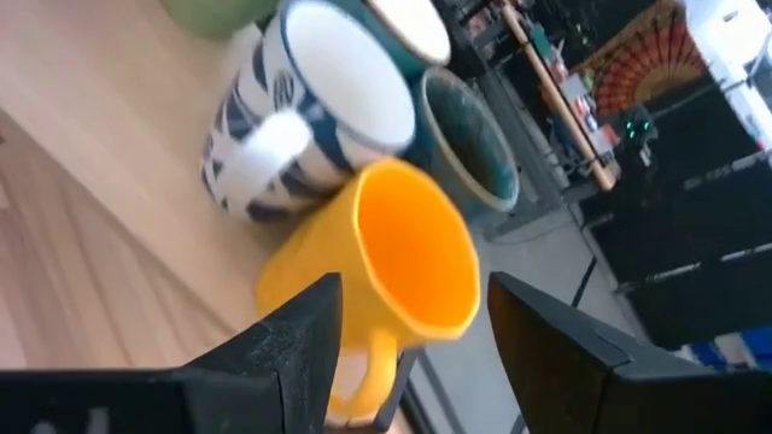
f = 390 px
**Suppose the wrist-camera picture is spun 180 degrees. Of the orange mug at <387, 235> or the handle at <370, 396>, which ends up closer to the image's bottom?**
the orange mug

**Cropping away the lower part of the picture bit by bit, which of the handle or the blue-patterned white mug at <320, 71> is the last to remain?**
the blue-patterned white mug

